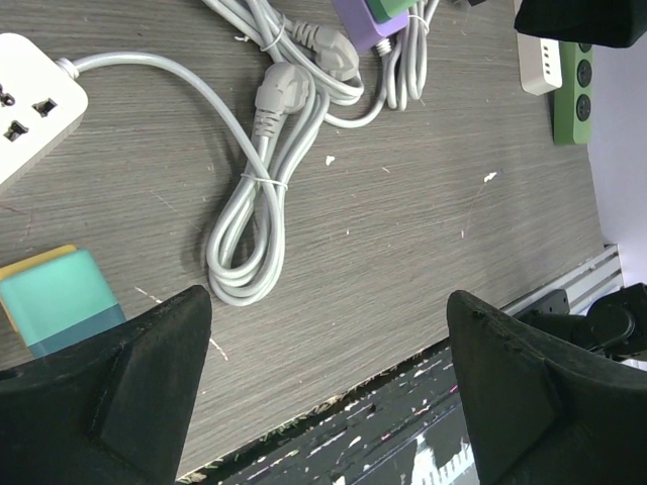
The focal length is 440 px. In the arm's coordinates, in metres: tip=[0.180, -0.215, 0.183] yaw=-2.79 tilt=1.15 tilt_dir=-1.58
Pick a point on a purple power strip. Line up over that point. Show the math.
Purple power strip: at (365, 32)
Where the gripper would land: (167, 303)
Error right in the image ≈ 0.143 m
Error up in the image ≈ 0.234 m
Image right, in the arm's axes = (cos(yaw), sin(yaw)) = (cos(-2.79), sin(-2.79)) = (-0.939, -0.344)
Image up, in the arm's axes = (-sin(yaw), cos(yaw)) = (0.344, -0.939)
Move = error right · image right + error up · image up = 0.143 · (-0.939, -0.344) + 0.234 · (0.344, -0.939) = (-0.054, -0.269) m
Target = tip + move = (0.180, -0.215) + (-0.054, -0.269) = (0.126, -0.484) m
Distance to move = √((-0.054)² + (-0.269)²) = 0.274 m
Lined up to begin with (within 0.02 m)? 0.274 ≥ 0.02, so no
